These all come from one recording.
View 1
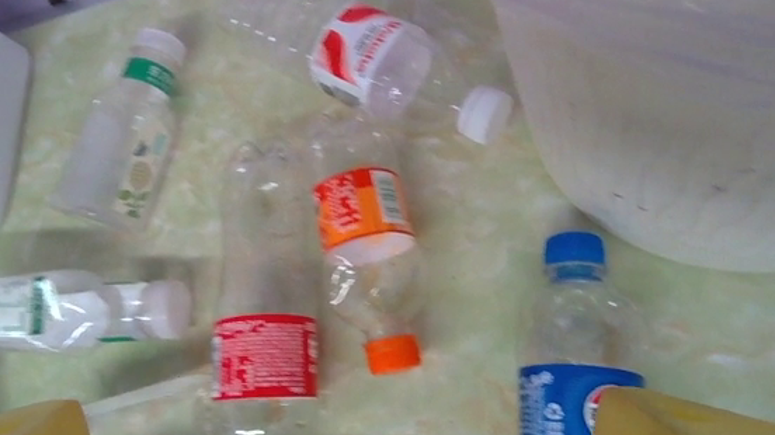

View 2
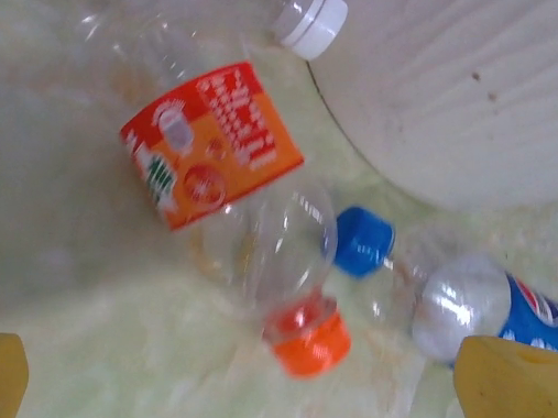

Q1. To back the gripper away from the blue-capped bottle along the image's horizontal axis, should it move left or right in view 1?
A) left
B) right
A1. A

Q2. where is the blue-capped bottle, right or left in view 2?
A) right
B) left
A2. A

